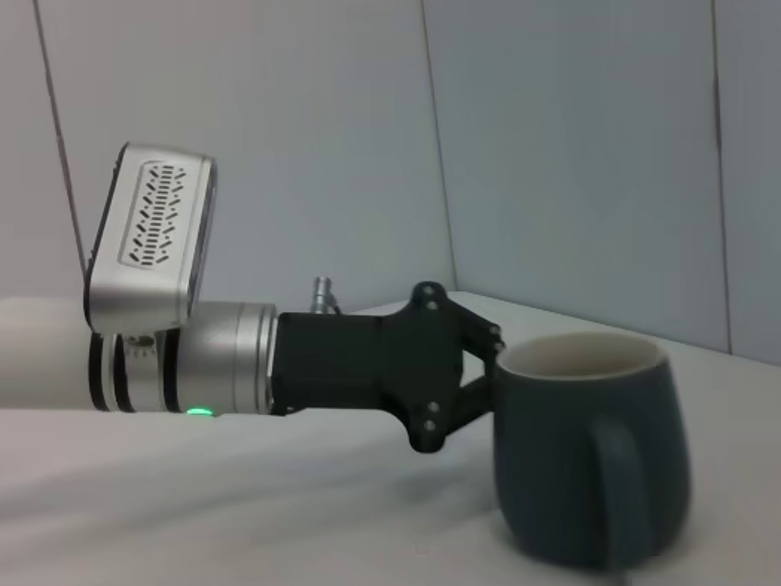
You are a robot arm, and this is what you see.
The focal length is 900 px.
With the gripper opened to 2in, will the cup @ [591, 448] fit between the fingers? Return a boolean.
false
